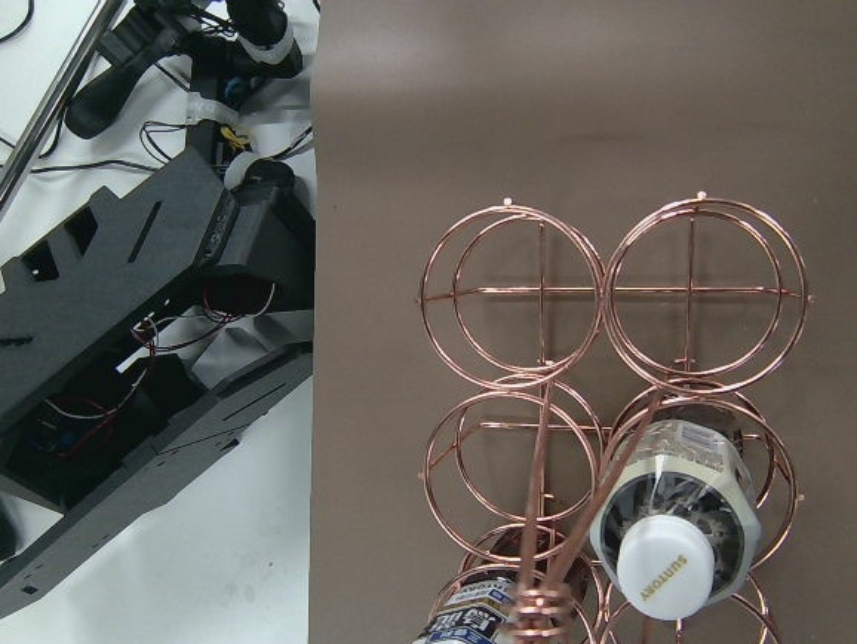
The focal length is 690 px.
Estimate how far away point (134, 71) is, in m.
0.551
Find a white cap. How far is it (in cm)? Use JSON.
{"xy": [667, 557], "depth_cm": 24.3}
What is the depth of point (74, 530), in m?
0.499
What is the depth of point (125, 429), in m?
0.547
